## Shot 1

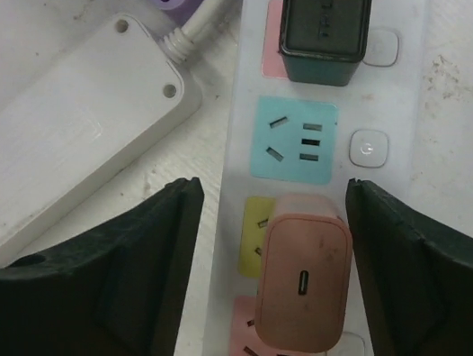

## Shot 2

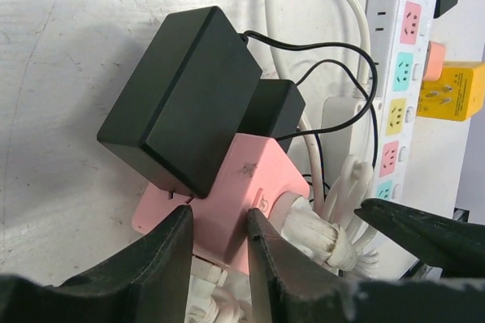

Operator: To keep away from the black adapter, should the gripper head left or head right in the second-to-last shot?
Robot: left
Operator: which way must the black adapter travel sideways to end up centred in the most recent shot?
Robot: right
